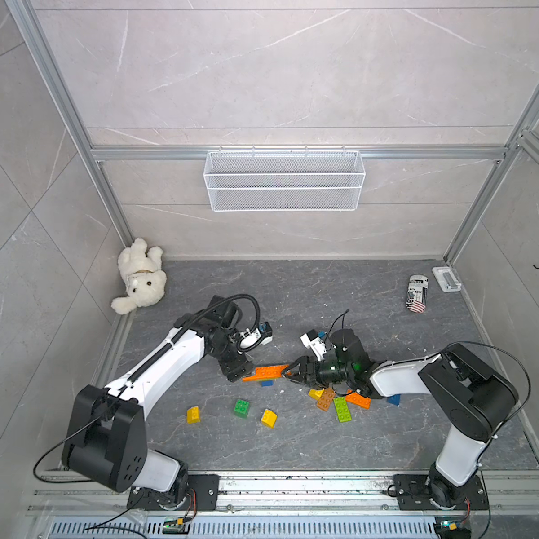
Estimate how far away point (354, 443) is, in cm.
82.5
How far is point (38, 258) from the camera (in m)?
0.762
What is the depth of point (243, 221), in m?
1.145
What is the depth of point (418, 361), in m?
0.593
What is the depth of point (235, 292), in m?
1.133
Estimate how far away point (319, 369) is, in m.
0.813
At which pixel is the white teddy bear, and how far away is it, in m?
(144, 277), 1.053 m
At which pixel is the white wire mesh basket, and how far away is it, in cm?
(333, 185), 95.5 cm
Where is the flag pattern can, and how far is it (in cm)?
(417, 283), 111.1 cm
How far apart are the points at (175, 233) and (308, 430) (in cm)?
78.9
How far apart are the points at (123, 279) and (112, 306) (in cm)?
12.5
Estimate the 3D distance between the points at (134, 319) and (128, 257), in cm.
21.6
